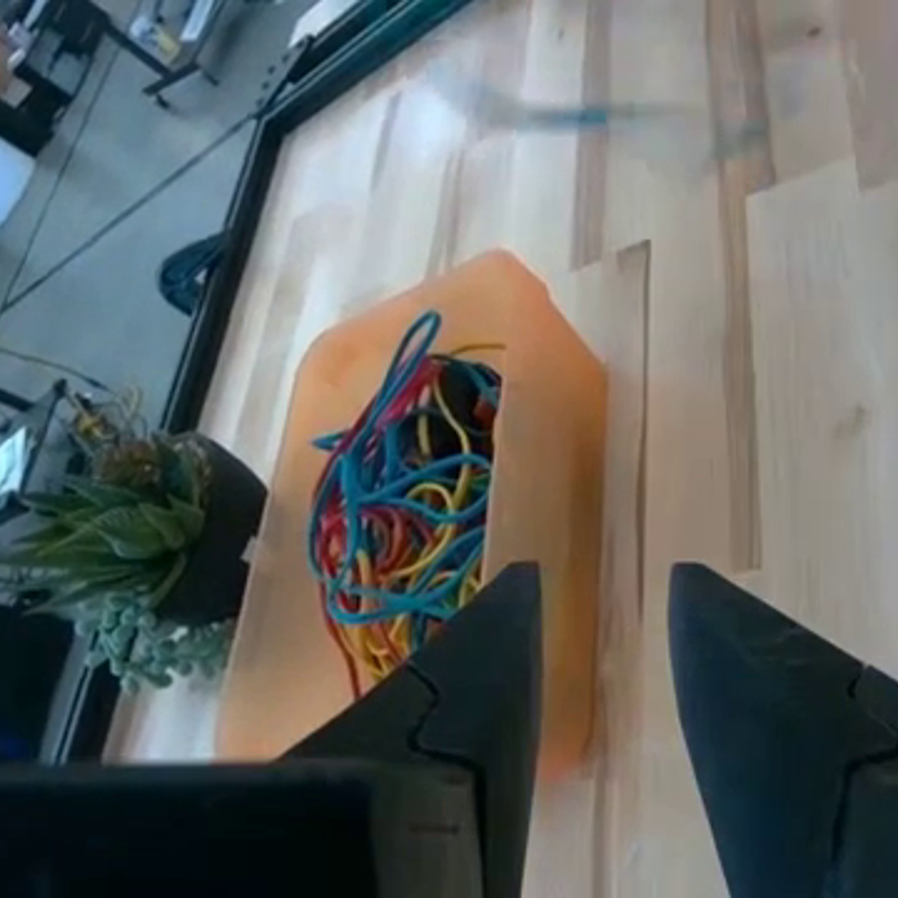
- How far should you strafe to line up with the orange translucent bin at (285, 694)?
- About 107 millimetres left.
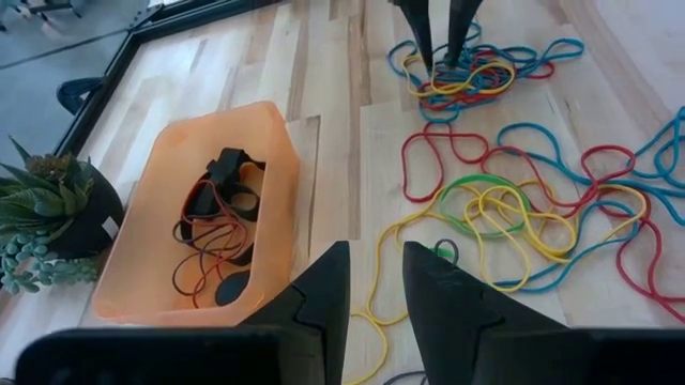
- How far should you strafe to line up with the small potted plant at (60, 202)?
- About 256 millimetres left.
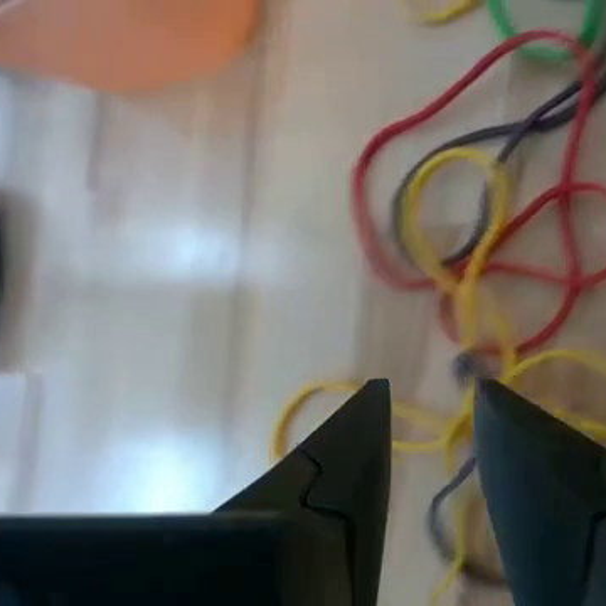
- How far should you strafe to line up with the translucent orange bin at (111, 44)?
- About 108 millimetres left.
